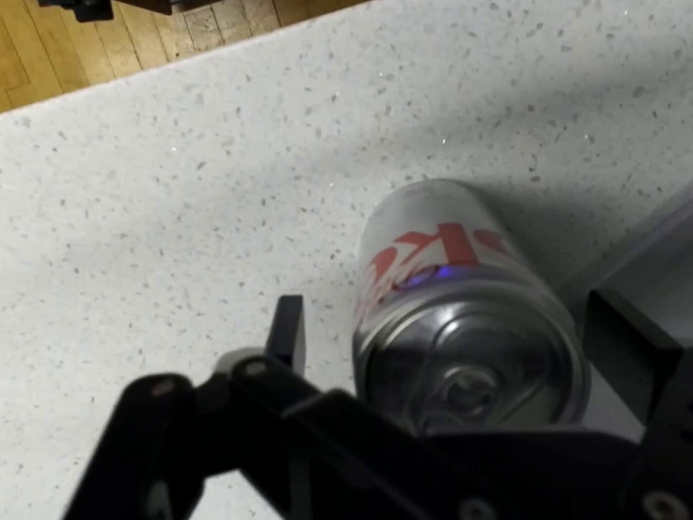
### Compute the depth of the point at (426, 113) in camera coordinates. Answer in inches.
8.0

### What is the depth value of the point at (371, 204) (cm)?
21.6

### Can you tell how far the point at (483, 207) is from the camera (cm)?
19.4

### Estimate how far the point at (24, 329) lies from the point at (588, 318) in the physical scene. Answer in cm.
24.3

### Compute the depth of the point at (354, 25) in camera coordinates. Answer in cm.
19.4

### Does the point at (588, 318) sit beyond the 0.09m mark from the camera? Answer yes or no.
yes

